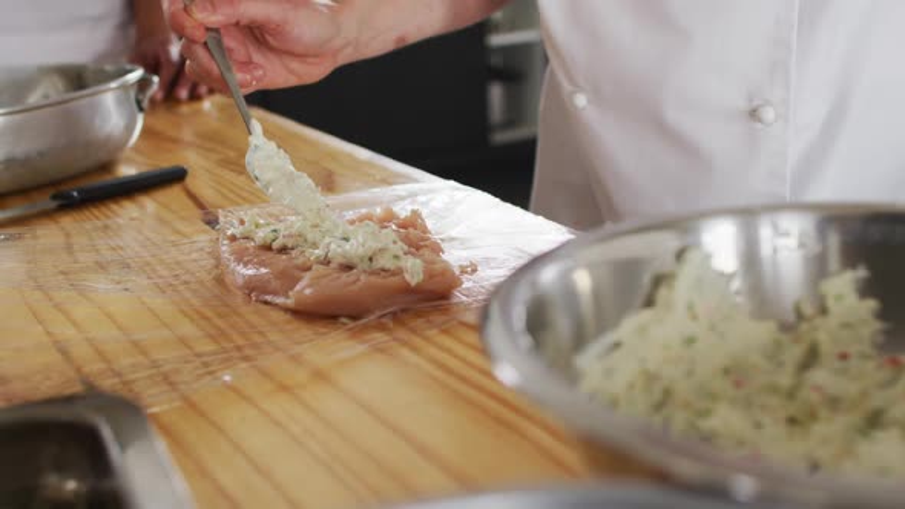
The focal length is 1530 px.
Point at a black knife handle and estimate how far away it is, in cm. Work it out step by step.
Position in the image: (118, 186)
Opposite edges: (51, 198), (187, 172)
Size in the image = sqrt((187 - 51)**2 + (198 - 172)**2) = 138 px
Actual size ~ 11.6 cm
Distance = focal length * actual size / size in the image = 1530 * 11.6 / 138 = 128.6 cm
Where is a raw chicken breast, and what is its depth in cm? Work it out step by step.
Position in the image: (336, 278)
Opposite edges: (223, 269), (459, 278)
Size in the image = sqrt((459 - 223)**2 + (278 - 269)**2) = 236 px
Actual size ~ 15.7 cm
Distance = focal length * actual size / size in the image = 1530 * 15.7 / 236 = 101.8 cm
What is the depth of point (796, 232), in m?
0.86
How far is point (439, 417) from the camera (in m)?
0.87
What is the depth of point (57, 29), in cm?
173.0
